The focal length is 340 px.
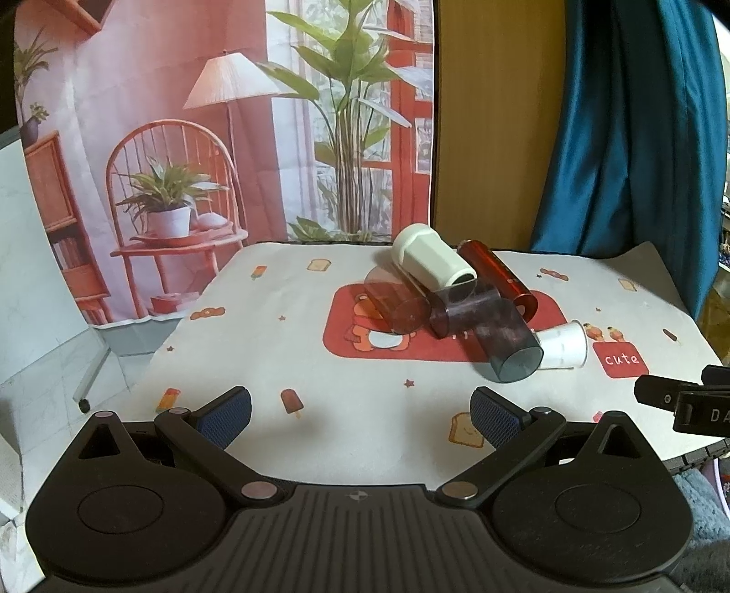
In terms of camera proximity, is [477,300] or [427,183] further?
[427,183]

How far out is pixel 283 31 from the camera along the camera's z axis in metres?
0.562

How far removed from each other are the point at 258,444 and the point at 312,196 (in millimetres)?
659

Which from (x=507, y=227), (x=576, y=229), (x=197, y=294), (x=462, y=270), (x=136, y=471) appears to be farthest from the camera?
(x=197, y=294)

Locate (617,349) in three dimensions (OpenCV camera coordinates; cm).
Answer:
(40.4, 6.2, 42.2)

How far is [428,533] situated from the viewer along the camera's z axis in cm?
4.8

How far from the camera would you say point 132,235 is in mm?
819

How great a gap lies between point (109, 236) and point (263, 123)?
22.70 inches

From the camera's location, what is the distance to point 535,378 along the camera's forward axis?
39.4cm

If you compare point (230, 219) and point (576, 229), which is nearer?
point (576, 229)

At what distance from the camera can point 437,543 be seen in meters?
0.046

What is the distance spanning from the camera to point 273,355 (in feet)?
1.463

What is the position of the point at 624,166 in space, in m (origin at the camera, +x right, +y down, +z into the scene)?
(0.507, -0.274, 0.462)

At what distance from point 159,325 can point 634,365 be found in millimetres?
1274

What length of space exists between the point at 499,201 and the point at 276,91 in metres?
0.579

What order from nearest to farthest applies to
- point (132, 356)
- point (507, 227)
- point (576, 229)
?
point (576, 229), point (507, 227), point (132, 356)

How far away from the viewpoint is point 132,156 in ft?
2.239

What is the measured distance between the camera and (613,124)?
432 mm

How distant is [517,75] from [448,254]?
0.440 meters

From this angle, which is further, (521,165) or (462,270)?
(521,165)

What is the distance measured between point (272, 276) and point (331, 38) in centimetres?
55.9

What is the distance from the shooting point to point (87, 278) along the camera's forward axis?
0.857 m

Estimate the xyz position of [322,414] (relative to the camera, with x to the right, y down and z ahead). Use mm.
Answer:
(-43, 118, 370)
